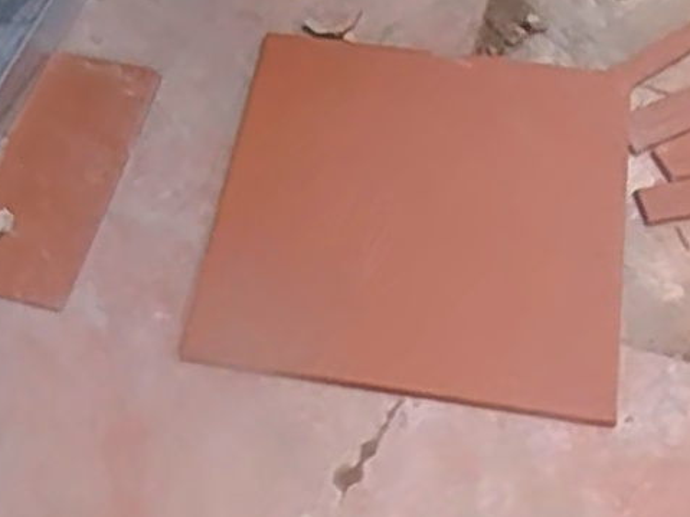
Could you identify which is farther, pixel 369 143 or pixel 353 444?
pixel 369 143

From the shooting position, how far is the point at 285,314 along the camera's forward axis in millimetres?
1264

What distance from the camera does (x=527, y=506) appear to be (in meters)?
1.15

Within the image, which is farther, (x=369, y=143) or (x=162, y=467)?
(x=369, y=143)

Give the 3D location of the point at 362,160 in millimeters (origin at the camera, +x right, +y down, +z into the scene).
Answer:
(23, -128, 1377)

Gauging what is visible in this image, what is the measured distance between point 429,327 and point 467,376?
74 mm

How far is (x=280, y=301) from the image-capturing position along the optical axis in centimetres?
127.5

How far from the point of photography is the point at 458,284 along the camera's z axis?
1.29m

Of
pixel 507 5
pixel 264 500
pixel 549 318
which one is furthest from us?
pixel 507 5

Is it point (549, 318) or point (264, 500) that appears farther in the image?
point (549, 318)

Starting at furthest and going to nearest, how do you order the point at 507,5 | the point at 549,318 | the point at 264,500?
the point at 507,5, the point at 549,318, the point at 264,500

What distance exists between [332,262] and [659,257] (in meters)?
0.42

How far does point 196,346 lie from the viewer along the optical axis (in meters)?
1.25

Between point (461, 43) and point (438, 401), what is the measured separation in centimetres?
54.1

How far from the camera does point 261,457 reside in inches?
46.36

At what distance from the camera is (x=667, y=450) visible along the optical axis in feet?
3.86

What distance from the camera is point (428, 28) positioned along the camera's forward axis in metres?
1.50

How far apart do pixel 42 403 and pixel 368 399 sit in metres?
0.38

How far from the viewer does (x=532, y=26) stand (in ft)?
5.09

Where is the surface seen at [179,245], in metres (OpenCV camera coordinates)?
(-0.208, -0.016, 1.318)

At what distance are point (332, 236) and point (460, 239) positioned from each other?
0.16 meters

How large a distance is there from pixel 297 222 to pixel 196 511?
381 mm

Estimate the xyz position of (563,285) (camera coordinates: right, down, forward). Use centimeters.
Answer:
(26.7, 3.3, 129.5)
